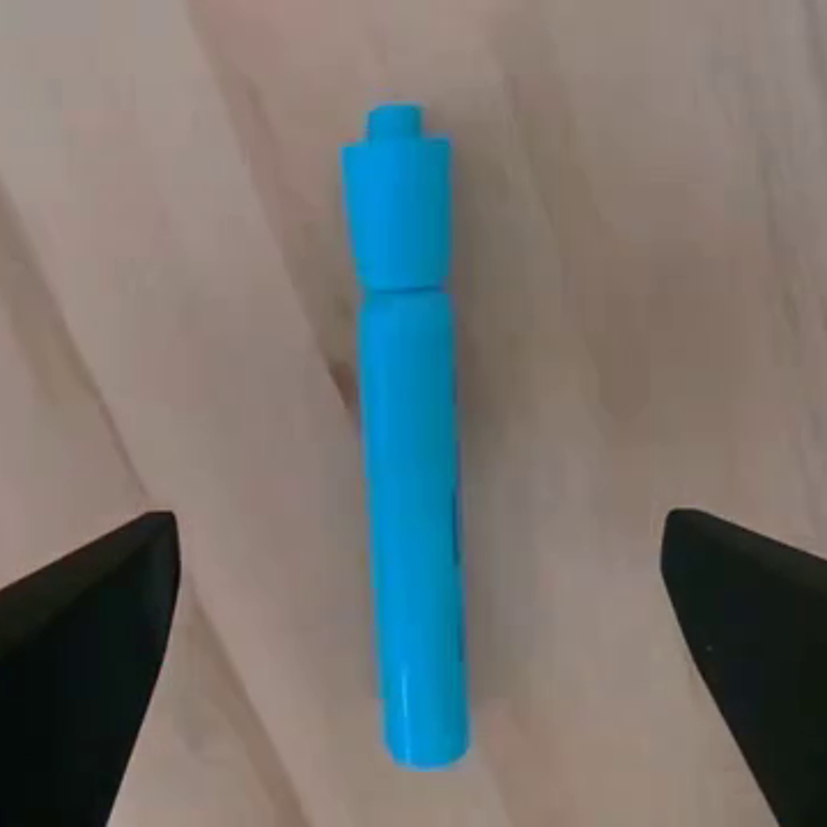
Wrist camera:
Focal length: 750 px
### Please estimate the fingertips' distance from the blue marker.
2.8 centimeters

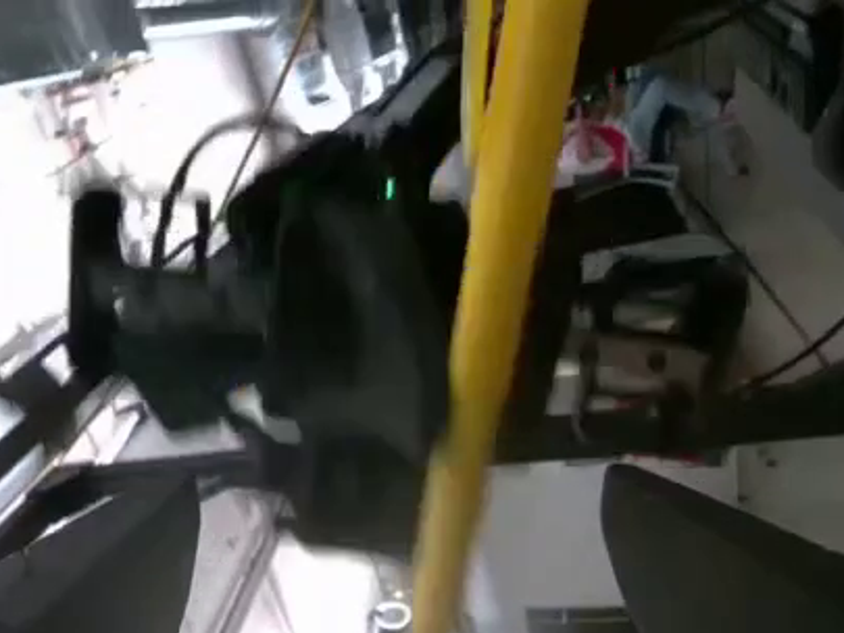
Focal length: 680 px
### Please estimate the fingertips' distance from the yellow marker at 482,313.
3.2 centimeters

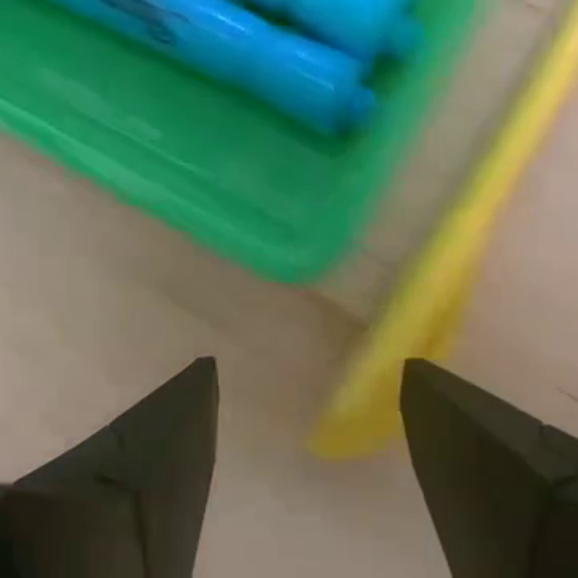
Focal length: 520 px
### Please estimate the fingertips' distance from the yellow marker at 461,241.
5.0 centimeters

